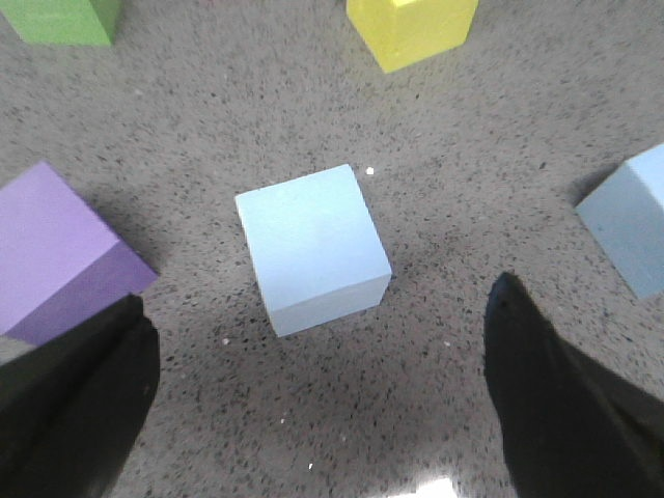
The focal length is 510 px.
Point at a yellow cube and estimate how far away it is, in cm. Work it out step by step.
Location: (405, 31)
Edges: (361, 36), (466, 36)
Size in pixels = 466 − 361 = 105 px
Actual size ≈ 7.0 cm
Distance from the camera = focal length × actual size ÷ size in pixels = 510 × 7.0 ÷ 105 = 34.0 cm
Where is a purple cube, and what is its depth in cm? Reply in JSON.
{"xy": [65, 265], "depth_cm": 22.5}
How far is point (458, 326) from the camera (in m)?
0.278
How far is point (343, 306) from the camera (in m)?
0.257
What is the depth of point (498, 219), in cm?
30.2
